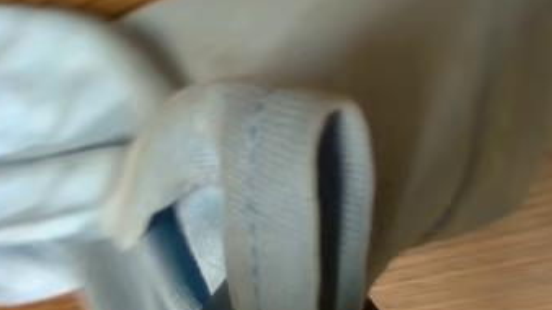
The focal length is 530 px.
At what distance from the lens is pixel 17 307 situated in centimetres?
31.4

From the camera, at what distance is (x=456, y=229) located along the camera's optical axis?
8.29 inches

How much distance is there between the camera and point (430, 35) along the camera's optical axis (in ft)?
0.611

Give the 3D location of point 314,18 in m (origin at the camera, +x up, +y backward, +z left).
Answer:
(0.052, -0.197, -0.015)

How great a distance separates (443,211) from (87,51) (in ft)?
0.529

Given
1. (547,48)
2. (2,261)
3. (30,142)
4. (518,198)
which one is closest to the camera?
(547,48)

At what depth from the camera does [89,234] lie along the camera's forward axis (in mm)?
251

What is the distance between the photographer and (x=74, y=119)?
0.779ft

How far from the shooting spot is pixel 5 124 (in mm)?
252

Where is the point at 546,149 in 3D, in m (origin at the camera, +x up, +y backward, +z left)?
(0.002, -0.189, -0.098)

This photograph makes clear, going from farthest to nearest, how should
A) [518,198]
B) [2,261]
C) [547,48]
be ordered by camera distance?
[2,261]
[518,198]
[547,48]

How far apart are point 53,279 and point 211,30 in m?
0.153

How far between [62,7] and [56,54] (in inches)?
0.82

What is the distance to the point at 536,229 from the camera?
20.1 cm

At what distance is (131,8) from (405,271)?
0.521ft

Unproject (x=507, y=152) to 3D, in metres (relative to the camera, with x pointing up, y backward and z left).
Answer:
(0.001, -0.195, -0.086)

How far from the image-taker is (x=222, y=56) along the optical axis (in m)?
0.210

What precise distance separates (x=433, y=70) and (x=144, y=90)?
11.6 centimetres

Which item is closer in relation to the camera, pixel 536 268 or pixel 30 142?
pixel 536 268

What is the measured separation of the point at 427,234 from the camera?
21.5cm

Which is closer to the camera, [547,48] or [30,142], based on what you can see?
[547,48]

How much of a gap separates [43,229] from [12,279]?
4.4 cm
